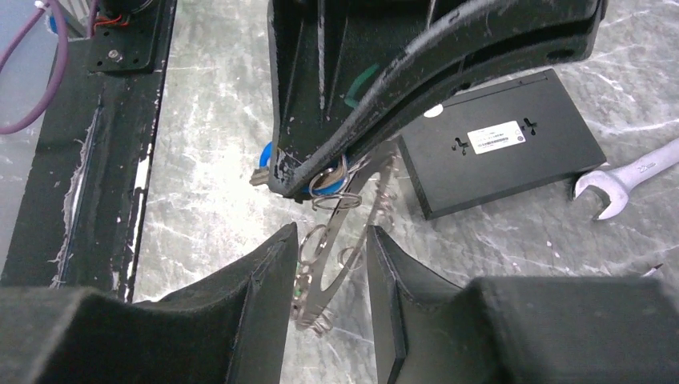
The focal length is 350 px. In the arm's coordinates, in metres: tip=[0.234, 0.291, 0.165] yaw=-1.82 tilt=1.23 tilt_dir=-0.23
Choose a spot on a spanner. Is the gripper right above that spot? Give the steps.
Spanner: at (632, 172)
Where the gripper would land: (348, 276)
Error right in the picture ≈ 0.253 m
Error up in the picture ≈ 0.088 m
Picture right, in the arm's axes = (cos(yaw), sin(yaw)) = (cos(-1.82), sin(-1.82)) = (-0.247, -0.969)
Picture up, in the arm's axes = (-sin(yaw), cos(yaw)) = (0.969, -0.247)
Move = error right · picture right + error up · picture up = 0.253 · (-0.247, -0.969) + 0.088 · (0.969, -0.247) = (0.023, -0.267) m
New position = tip + move = (0.234, 0.291) + (0.023, -0.267) = (0.257, 0.024) m
Distance to move = √(0.023² + (-0.267)²) = 0.268 m
Lined up (within 0.02 m)? 0.268 ≥ 0.02, so no
